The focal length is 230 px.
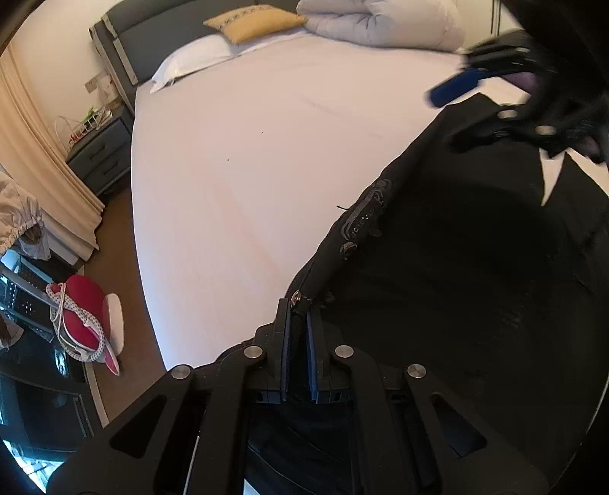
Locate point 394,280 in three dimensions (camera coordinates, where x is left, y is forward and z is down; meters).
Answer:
(-0.070, 0.165, 0.024)

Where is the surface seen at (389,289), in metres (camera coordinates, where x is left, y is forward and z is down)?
(-0.065, 0.162, 0.030)

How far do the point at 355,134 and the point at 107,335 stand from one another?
1.073m

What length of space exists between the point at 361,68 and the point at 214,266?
1.879 ft

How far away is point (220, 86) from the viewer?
489 mm

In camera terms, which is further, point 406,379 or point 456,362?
point 456,362

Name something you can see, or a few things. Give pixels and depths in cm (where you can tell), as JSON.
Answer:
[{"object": "white bed", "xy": [266, 152], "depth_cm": 29.1}, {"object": "yellow cushion", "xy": [252, 25]}, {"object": "black pants", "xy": [475, 266], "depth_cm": 16.2}]

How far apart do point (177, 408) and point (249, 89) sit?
56.3 cm

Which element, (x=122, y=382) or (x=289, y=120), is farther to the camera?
(x=122, y=382)

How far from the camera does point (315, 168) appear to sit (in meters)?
0.262

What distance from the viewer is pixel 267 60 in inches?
22.48

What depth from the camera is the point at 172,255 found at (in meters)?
0.228

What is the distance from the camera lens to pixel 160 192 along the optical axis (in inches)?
11.33

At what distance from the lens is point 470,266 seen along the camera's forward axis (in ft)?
0.533

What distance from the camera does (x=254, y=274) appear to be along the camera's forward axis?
0.205 metres

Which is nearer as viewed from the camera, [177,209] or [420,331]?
[420,331]

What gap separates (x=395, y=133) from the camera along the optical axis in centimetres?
28.6

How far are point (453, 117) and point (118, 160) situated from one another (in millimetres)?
1533
